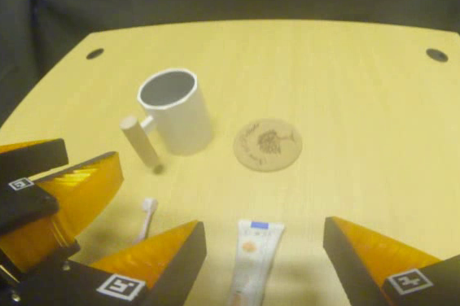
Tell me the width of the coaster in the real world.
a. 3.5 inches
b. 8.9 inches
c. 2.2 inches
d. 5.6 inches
a.
